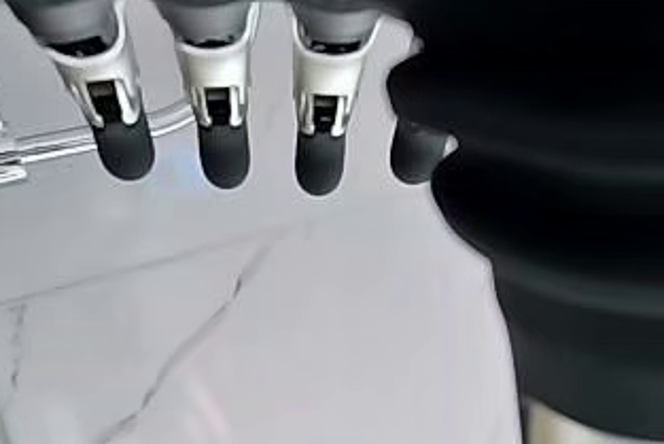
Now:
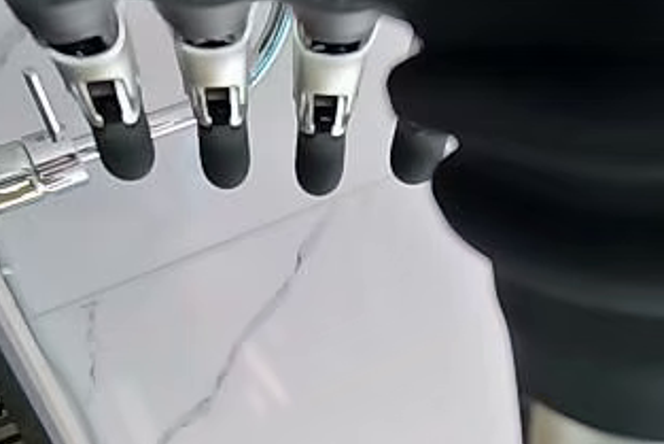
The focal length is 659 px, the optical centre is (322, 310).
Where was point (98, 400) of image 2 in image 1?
[17, 406]
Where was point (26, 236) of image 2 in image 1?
out of view
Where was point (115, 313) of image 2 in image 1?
[45, 318]
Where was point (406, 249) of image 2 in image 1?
[346, 283]
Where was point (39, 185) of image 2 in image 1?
out of view
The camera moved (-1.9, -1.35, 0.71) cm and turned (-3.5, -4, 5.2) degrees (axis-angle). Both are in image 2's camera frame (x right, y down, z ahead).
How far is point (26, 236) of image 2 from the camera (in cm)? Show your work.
In image 1: out of view, so can't triangulate
Depth by eye ≈ 62.4 cm
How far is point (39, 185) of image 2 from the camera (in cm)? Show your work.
In image 1: out of view, so can't triangulate
Depth by eye ≈ 48.5 cm
